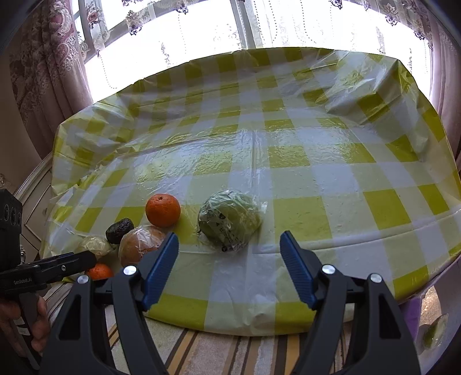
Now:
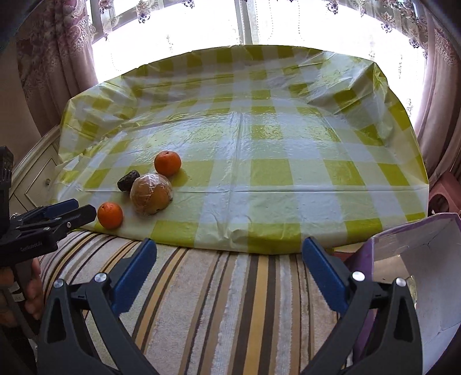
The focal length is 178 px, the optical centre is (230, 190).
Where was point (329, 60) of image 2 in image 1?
[343, 60]
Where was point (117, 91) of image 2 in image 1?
[112, 111]
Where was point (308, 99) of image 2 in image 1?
[327, 107]
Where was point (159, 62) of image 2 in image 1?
[155, 75]
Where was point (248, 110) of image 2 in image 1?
[261, 125]
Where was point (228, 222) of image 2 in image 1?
[248, 302]
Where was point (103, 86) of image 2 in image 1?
[96, 107]
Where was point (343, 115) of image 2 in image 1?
[370, 125]
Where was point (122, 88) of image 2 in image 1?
[118, 107]
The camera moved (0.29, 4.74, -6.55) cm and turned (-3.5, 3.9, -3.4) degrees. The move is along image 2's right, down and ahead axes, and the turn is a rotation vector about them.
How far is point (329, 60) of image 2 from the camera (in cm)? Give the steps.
Match in image 1: (343, 60)
Lens distortion: too large to triangulate
Depth ≈ 37.9 cm
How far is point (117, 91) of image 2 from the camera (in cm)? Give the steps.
Match in image 1: (112, 111)
Lens distortion: too large to triangulate
Depth ≈ 48.6 cm
